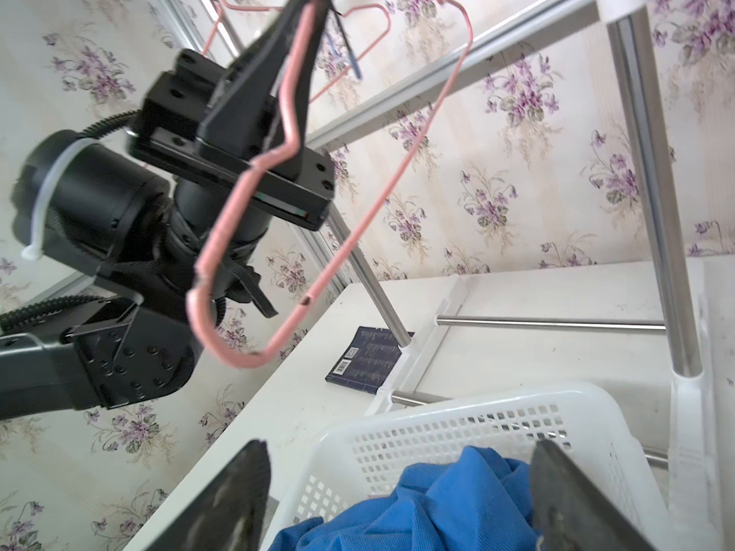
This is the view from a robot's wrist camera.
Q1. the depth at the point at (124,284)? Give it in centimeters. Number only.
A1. 23.9

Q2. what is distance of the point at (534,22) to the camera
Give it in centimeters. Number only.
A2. 43.4

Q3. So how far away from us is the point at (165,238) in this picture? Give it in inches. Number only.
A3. 9.4

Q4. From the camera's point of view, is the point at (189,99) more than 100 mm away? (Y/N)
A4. Y.

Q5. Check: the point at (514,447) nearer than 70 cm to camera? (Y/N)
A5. Y.

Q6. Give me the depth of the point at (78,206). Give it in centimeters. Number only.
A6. 21.9

